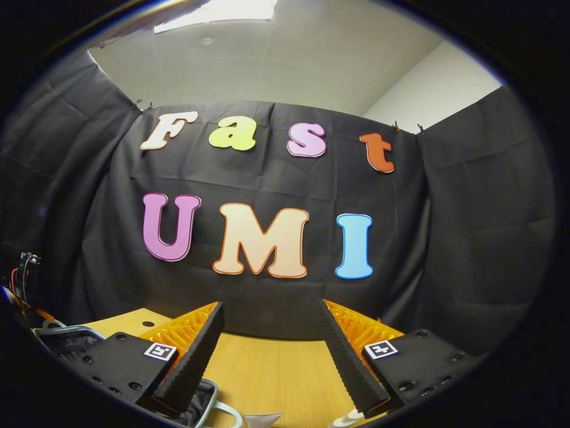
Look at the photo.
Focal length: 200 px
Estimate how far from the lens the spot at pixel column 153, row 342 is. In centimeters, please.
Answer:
6.2 cm.
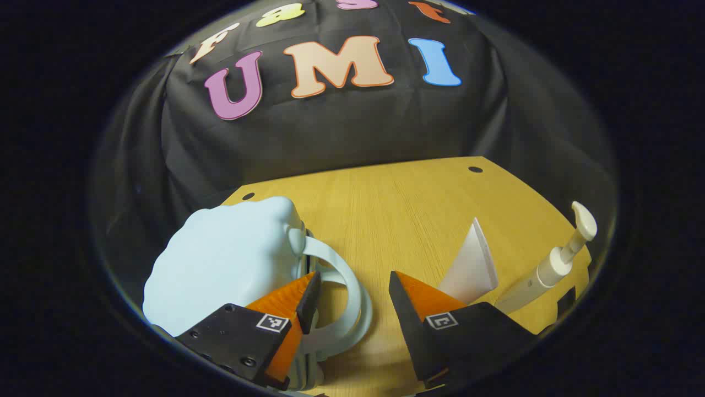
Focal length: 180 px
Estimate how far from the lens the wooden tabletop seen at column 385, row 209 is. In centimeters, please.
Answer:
39.7 cm.
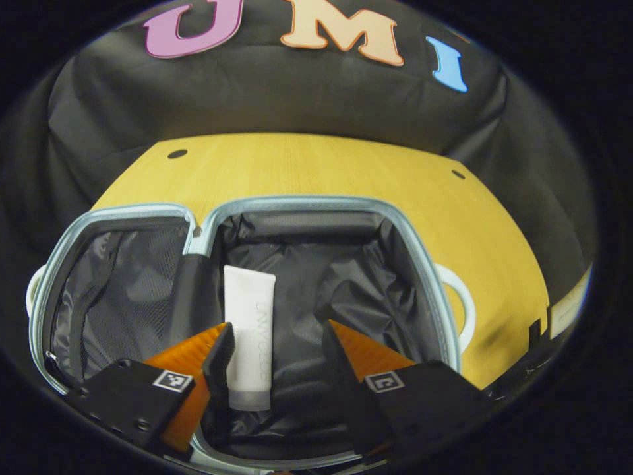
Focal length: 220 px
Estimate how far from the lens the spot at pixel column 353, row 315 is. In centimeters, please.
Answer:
19.9 cm.
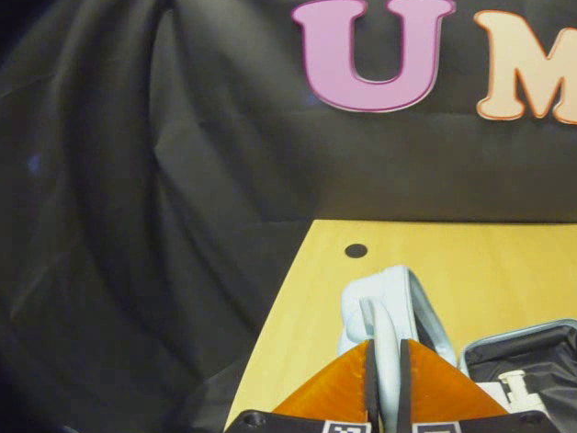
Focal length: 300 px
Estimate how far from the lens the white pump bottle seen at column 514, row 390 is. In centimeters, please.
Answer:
25.1 cm.
